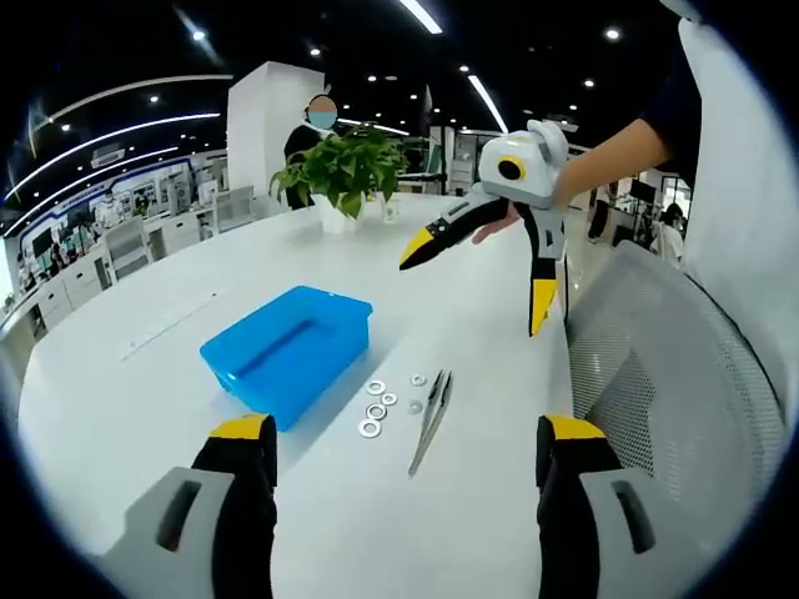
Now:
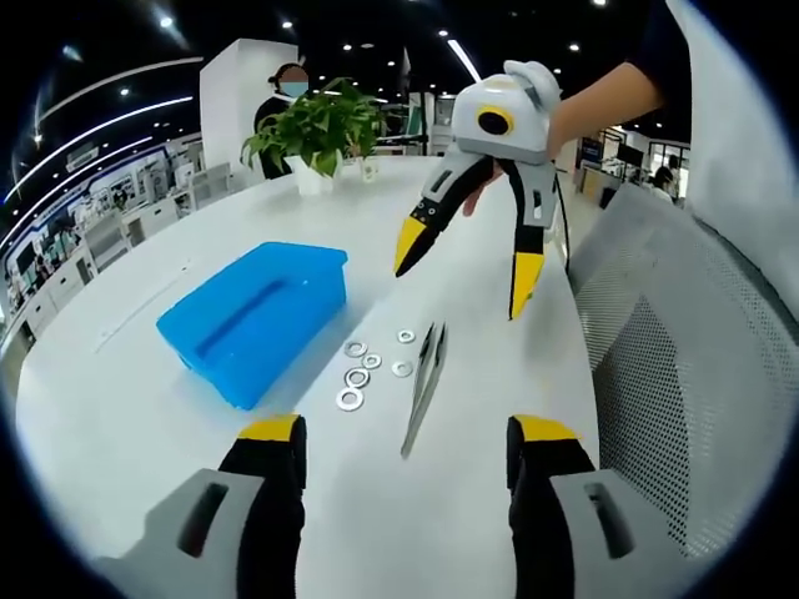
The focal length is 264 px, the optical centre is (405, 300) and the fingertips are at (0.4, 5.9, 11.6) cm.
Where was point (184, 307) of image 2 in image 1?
[226, 337]
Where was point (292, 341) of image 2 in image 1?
[323, 378]
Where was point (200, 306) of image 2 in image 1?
[240, 337]
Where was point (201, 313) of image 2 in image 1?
[241, 343]
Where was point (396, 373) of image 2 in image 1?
[408, 410]
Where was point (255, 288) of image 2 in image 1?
[288, 326]
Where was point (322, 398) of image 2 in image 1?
[347, 426]
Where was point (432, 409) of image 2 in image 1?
[436, 441]
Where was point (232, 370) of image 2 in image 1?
[268, 395]
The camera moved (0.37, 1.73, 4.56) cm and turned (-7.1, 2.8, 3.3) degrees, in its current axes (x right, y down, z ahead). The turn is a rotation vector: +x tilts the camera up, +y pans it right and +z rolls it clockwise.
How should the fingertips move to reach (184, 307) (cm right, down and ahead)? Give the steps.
In image 1: (226, 337)
Lens distortion: too large to triangulate
Depth by eye ~ 18.3 cm
Right of the camera ~ -20.7 cm
Down from the camera ~ 0.7 cm
Offset = (right, down, depth) - fingertips = (-20.7, 0.7, 18.3) - (0.4, 5.9, 11.6) = (-21.1, -5.2, 6.7) cm
If I closed now, would that point be between the fingertips? no
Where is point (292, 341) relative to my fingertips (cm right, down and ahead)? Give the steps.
In image 1: (323, 378)
Lens distortion: too large to triangulate
Depth by eye ~ 19.6 cm
Right of the camera ~ -9.0 cm
Down from the camera ~ 3.3 cm
Offset = (right, down, depth) - fingertips = (-9.0, 3.3, 19.6) - (0.4, 5.9, 11.6) = (-9.4, -2.6, 8.0) cm
If I closed now, would that point be between the fingertips? no
